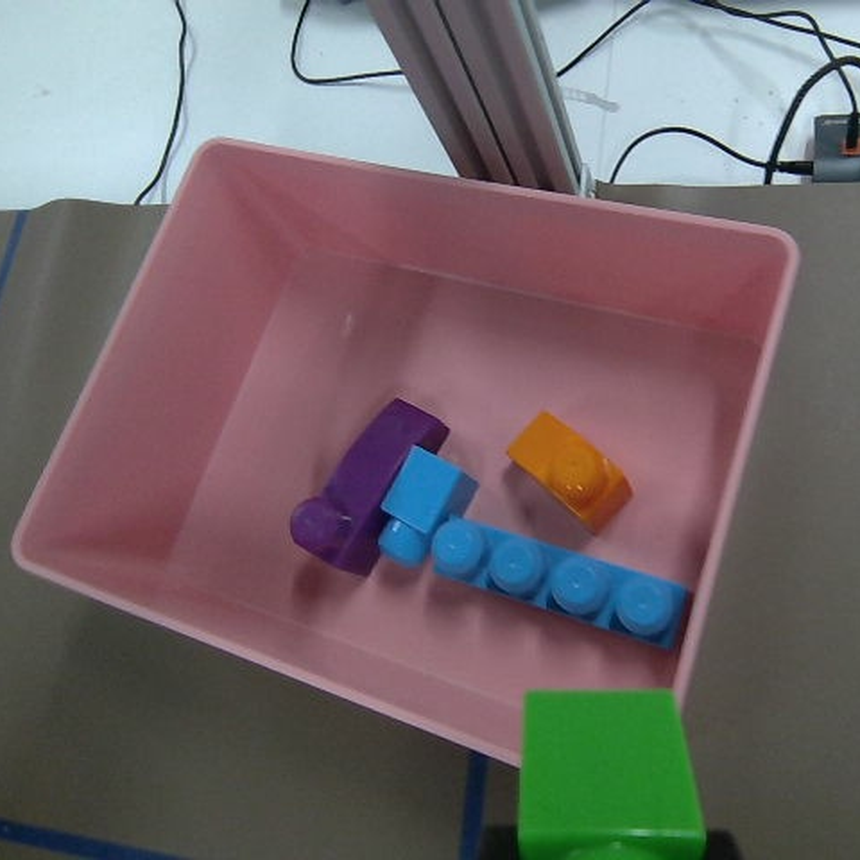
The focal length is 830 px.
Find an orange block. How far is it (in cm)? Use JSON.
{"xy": [583, 479], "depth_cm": 38.5}
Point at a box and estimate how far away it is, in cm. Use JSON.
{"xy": [309, 291], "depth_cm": 52.4}
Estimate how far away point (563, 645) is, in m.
0.422
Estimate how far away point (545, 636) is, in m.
0.425
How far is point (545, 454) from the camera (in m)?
0.420
